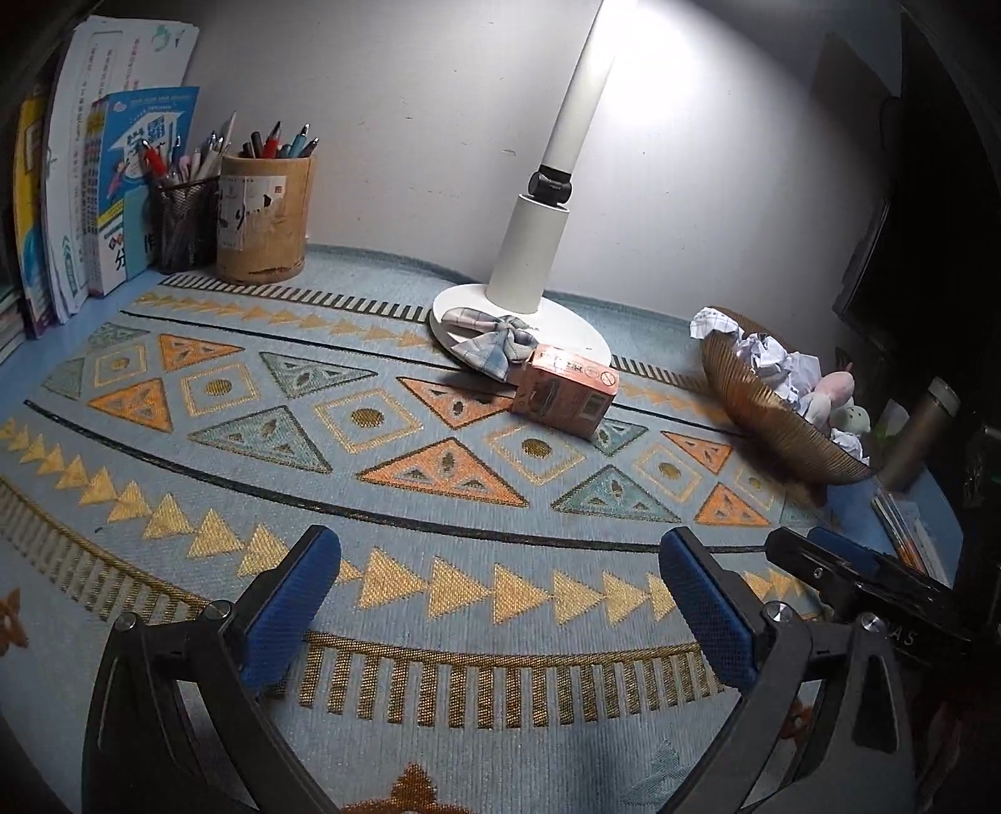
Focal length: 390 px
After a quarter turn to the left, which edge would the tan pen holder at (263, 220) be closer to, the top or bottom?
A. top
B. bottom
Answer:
B
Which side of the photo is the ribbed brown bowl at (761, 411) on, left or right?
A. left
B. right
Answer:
B
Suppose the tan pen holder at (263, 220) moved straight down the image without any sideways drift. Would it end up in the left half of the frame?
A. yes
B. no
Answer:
A
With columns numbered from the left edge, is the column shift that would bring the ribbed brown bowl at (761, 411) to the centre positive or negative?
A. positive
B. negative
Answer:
B
